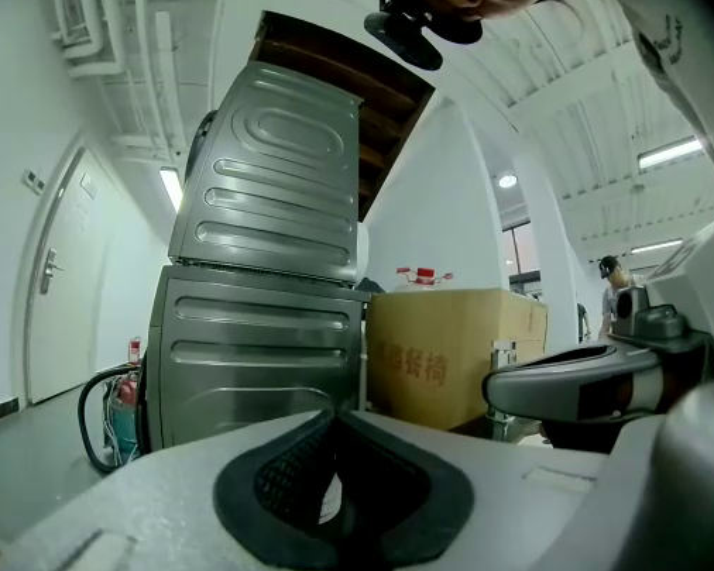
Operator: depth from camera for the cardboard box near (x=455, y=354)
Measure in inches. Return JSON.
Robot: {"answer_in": 21.0}
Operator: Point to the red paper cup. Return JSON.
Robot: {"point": null}
